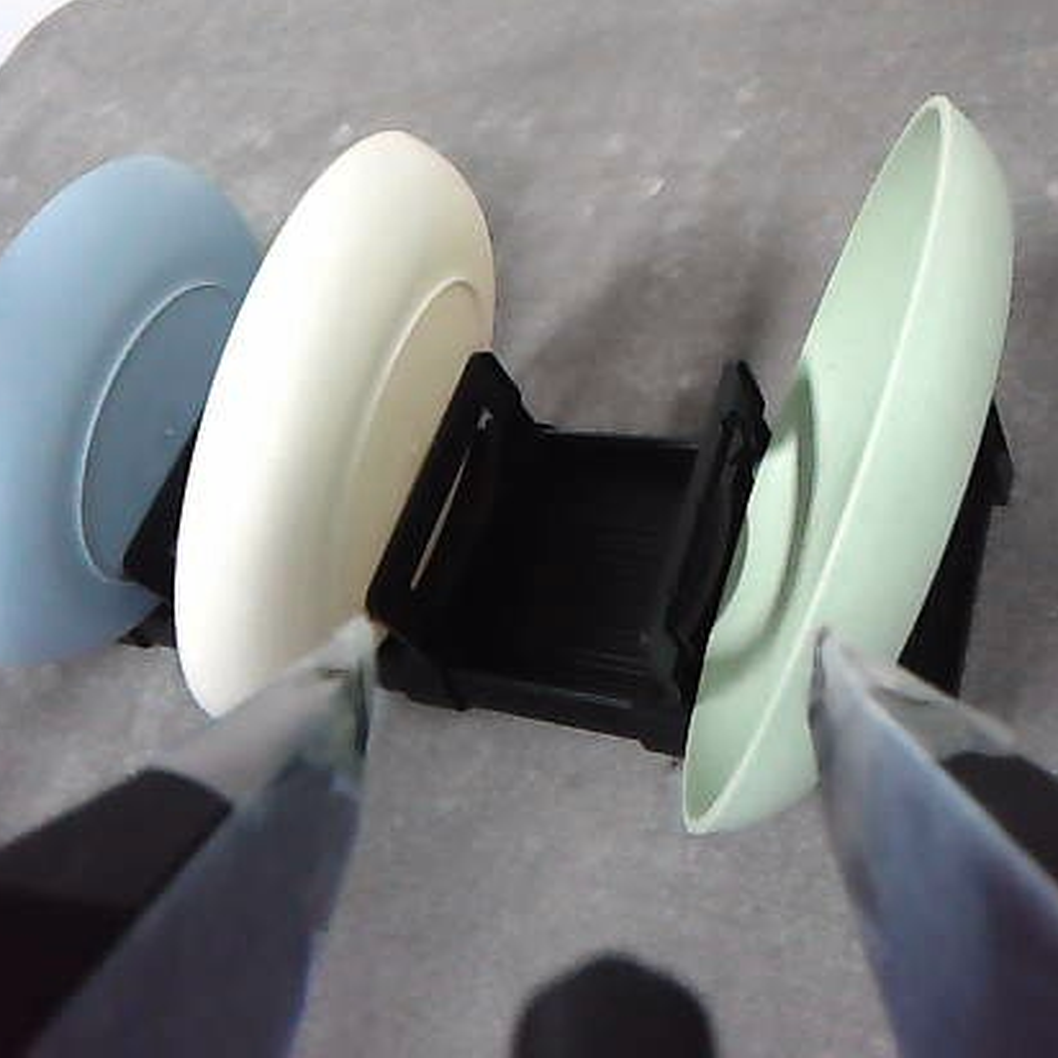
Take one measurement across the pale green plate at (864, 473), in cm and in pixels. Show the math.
True span ≈ 16.0 cm
Opposite edges: (738, 825), (983, 141)
Span in the image = sqrt((983 - 738)^2 + (825 - 141)^2) = 727 px
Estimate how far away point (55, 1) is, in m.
0.964
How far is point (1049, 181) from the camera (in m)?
0.451
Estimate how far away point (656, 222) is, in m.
0.531
